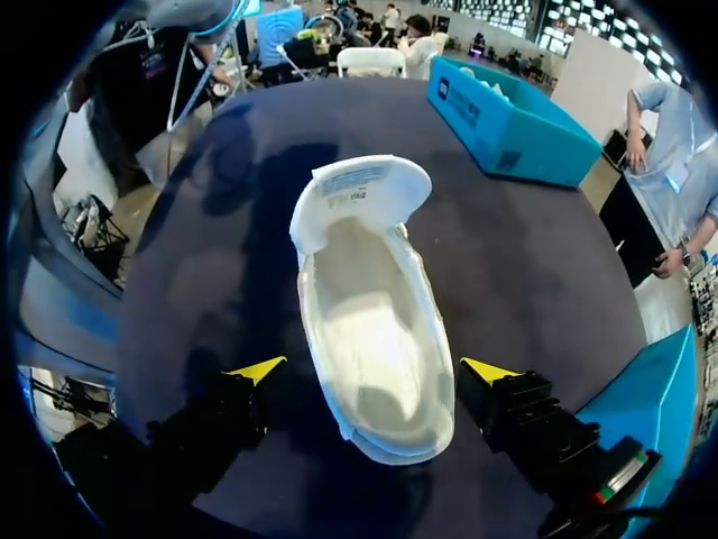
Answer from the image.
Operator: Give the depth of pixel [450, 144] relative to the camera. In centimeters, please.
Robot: Somewhere near 39.6 cm.
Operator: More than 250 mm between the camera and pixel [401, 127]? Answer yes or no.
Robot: yes
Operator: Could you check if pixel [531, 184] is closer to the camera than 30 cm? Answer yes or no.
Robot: no
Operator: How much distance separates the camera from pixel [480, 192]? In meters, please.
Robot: About 0.334 m.
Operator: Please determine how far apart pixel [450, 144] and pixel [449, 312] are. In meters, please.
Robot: Looks like 0.342 m.
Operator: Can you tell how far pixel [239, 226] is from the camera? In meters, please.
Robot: Looks like 0.282 m.
